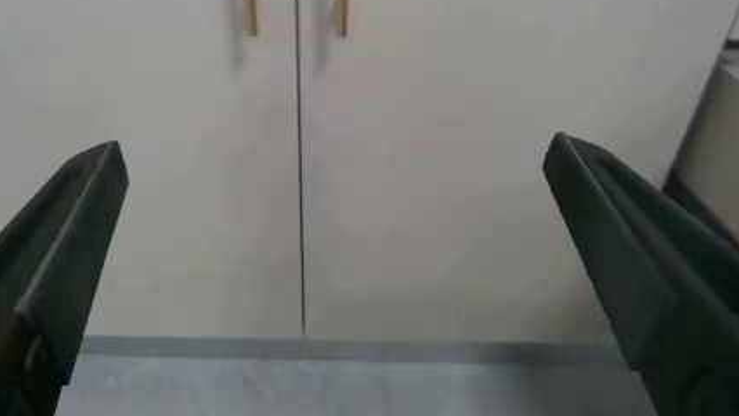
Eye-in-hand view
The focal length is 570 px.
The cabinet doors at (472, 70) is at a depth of 22 inches.
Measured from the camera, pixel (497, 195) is 25 inches away.
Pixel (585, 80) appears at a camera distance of 22 inches.
